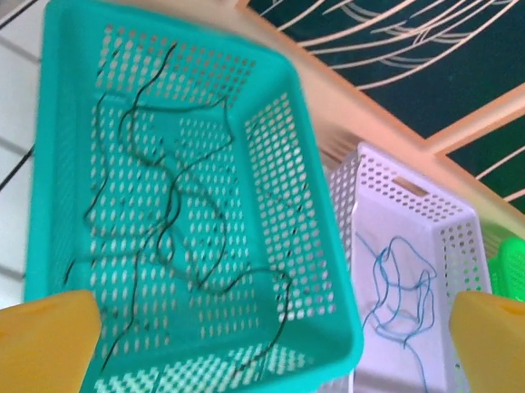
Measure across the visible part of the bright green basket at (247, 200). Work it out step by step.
Actual size ~ 25.8 cm
Edges: (33, 194), (328, 194)
Size in the image = 328 - 33 = 295 px
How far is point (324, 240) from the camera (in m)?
0.360
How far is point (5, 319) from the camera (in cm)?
7.5
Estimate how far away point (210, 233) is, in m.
0.400
